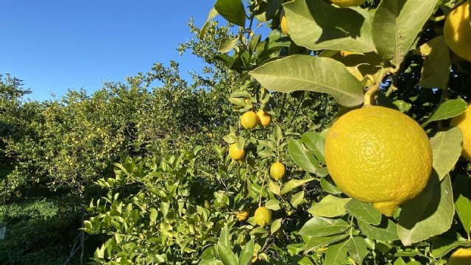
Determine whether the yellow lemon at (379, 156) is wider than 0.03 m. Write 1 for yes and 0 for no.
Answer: 1
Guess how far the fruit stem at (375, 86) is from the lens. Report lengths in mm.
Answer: 294 mm
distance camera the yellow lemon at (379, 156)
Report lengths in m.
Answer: 0.266 m
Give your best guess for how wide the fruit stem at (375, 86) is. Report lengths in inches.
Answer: 0.2 in
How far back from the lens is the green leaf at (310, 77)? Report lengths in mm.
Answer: 292 mm
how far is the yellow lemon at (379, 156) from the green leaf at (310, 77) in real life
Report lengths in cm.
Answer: 7.4 cm
